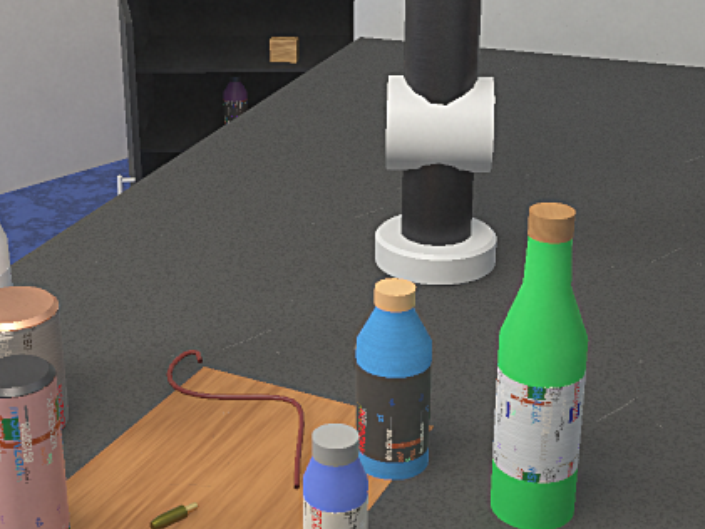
(1) which is deeper the spot at column 156, row 265 or the bottle at column 335, row 511
Reply in plain English.
Solution: The more distant is the spot at column 156, row 265.
(2) Distance from camera: which is greater, the spot at column 369, row 370 or the spot at column 581, row 298? Reply in plain English.
Solution: I think the spot at column 581, row 298.
(3) Find the depth of the spot at column 540, row 338. Reply in plain English.
Solution: Depth: 31.9 inches.
(4) need distance the bottle at column 335, row 511 to the spot at column 156, row 265
Reply in plain English.
Solution: Estimated: 21.9 inches.
(5) Report the depth value at the spot at column 128, row 285. Reply in plain English.
Solution: Approximately 48.3 inches.
(6) The spot at column 426, row 56 — depth? Reply in plain English.
Solution: 45.6 inches.
(7) Along the viewing direction, how far away is the spot at column 481, row 225? Reply in plain English.
Solution: 50.6 inches, roughly.
